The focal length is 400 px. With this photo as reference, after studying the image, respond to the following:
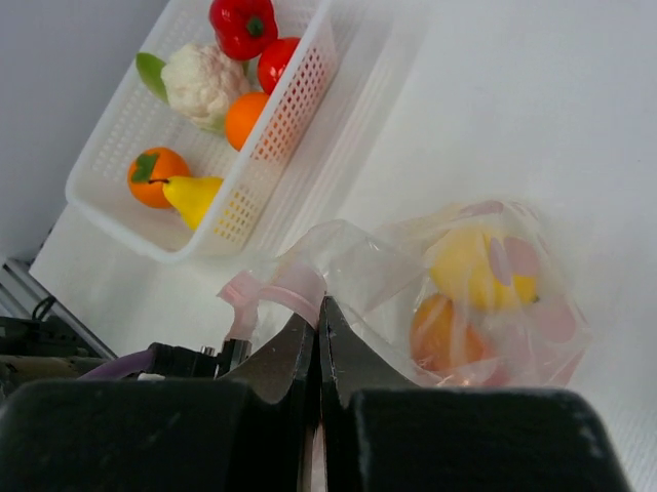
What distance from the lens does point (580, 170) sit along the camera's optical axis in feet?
1.13

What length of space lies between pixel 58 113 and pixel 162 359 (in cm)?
74.7

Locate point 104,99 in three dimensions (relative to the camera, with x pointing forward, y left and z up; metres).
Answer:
(0.745, 0.420, 0.280)

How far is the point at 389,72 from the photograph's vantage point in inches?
18.37

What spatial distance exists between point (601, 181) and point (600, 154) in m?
0.03

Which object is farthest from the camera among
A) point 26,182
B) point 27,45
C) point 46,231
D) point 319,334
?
point 46,231

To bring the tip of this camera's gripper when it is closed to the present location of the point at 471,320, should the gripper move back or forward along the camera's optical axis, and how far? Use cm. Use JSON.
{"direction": "forward", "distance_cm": 17.8}

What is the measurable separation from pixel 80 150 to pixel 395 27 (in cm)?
61.0

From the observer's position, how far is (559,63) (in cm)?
38.2

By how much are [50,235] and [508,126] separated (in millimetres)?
715

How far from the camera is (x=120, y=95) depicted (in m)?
0.52

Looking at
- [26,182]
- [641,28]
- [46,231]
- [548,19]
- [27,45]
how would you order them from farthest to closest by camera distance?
[46,231], [26,182], [27,45], [548,19], [641,28]

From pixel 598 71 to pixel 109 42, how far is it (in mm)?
765

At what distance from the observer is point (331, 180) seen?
1.499 ft

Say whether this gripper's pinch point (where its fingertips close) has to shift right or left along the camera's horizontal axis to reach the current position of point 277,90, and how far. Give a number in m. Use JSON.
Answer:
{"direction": "left", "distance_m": 0.045}

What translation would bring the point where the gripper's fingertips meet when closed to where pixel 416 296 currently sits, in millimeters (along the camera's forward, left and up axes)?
(194, -79, -20)

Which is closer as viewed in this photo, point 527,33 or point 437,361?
point 437,361

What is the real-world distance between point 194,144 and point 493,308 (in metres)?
0.45

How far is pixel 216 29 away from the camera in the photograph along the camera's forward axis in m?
0.46

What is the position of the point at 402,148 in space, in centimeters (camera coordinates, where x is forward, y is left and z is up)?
(42.9, -8.0, 10.8)

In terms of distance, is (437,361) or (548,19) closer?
(437,361)

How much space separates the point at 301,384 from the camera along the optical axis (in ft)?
0.24

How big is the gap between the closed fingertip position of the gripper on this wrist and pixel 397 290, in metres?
0.20

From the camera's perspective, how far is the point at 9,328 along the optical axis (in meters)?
0.23

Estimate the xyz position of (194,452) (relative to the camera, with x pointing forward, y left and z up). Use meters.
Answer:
(0.030, 0.010, -0.015)

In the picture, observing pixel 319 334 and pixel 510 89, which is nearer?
pixel 319 334

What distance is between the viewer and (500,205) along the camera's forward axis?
35.9 cm
